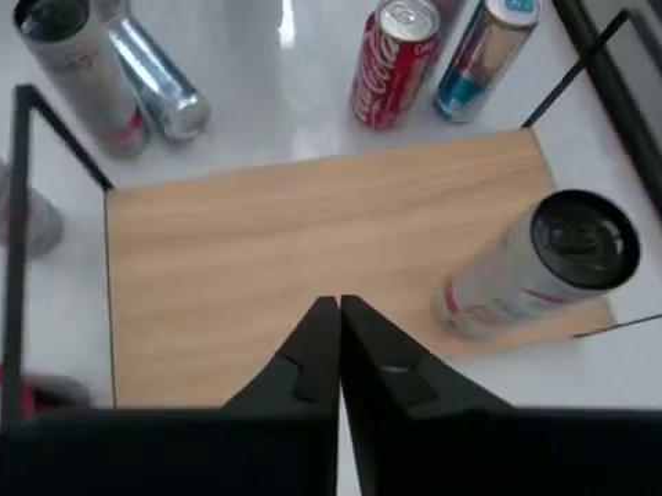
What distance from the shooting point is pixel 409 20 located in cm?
38.0

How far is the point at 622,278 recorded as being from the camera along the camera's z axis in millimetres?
226

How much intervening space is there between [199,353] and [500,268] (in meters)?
0.23

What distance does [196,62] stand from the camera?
1.601 feet

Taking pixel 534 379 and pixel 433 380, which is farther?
pixel 534 379

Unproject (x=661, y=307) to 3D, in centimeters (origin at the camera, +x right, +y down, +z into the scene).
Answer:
(31.6, 5.7, 45.2)

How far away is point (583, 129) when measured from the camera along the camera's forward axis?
0.52m

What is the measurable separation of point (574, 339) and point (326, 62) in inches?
14.94

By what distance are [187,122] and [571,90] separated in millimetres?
436

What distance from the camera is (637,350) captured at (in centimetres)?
42.9

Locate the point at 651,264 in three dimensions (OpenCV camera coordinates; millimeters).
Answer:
(317, 17, 466)

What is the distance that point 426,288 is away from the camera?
0.38 m

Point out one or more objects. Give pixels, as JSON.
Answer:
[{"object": "red band", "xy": [545, 271]}]

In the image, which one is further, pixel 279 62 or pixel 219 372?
pixel 279 62

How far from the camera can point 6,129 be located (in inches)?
17.60

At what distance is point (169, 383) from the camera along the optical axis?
33.8 cm

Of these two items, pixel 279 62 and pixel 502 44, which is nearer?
pixel 502 44

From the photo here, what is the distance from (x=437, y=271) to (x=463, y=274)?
6.1cm
